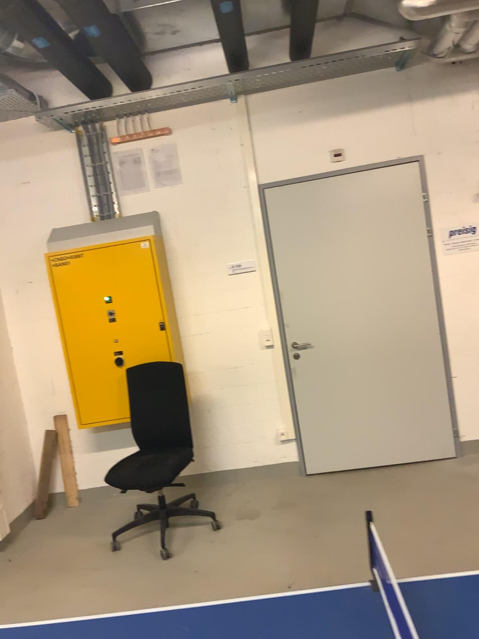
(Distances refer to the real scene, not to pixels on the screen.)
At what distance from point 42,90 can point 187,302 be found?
1876 millimetres

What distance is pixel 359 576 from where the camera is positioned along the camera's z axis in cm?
280

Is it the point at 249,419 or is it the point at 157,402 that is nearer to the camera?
the point at 157,402

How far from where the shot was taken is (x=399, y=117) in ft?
12.6

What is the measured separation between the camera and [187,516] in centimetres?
364

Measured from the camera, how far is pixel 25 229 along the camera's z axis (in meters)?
4.11

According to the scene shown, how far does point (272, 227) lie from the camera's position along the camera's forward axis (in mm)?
3953

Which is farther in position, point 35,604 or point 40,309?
point 40,309

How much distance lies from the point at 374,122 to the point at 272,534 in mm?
2913

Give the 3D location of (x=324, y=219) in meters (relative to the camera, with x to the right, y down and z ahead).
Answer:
(0.64, -0.69, 3.92)

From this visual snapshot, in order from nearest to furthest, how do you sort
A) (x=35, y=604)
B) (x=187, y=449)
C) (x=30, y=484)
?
(x=35, y=604) → (x=187, y=449) → (x=30, y=484)

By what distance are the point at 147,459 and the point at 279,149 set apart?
2.38 metres

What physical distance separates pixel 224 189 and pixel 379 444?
2.25 metres

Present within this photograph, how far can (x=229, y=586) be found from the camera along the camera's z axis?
2.77 meters

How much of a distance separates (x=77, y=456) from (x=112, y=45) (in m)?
2.99

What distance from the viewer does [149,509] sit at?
12.6 feet

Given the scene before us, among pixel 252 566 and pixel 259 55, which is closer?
pixel 252 566

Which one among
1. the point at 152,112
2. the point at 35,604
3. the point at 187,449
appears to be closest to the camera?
the point at 35,604

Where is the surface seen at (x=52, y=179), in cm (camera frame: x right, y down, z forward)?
(-143, -102, 407)

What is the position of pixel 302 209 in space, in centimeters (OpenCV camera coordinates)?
(47, -76, 393)

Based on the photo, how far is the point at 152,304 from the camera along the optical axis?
148 inches

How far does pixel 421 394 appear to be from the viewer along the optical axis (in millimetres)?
3979

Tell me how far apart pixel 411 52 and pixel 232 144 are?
1363 mm
